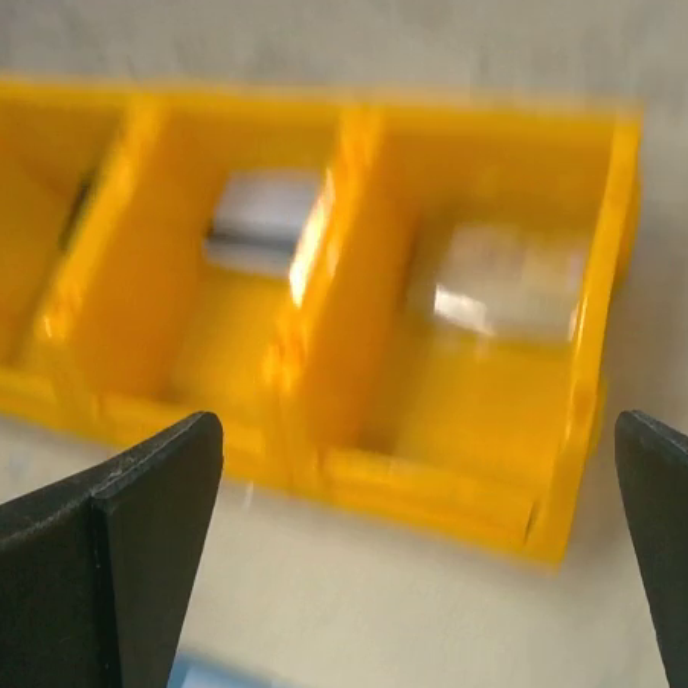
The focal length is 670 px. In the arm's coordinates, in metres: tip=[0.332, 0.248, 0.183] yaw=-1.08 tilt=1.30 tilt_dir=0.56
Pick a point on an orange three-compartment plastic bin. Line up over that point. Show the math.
Orange three-compartment plastic bin: pixel (63, 311)
Going straight down, the gripper lands at: (503, 514)
Error right in the picture: about -0.197 m
Error up in the picture: about 0.096 m
Picture right, in the arm's axes = (cos(yaw), sin(yaw)) = (cos(-1.08), sin(-1.08)) = (0.471, -0.882)
Picture up, in the arm's axes = (-sin(yaw), cos(yaw)) = (0.882, 0.471)
Move = error right * picture right + error up * picture up = -0.197 * (0.471, -0.882) + 0.096 * (0.882, 0.471) = (-0.008, 0.219) m
Goal = tip + move = (0.332, 0.248) + (-0.008, 0.219) = (0.324, 0.467) m
Length of the move = sqrt((-0.008)^2 + 0.219^2) = 0.219 m
Lined up before moving (within 0.02 m)? 0.219 >= 0.02, so no
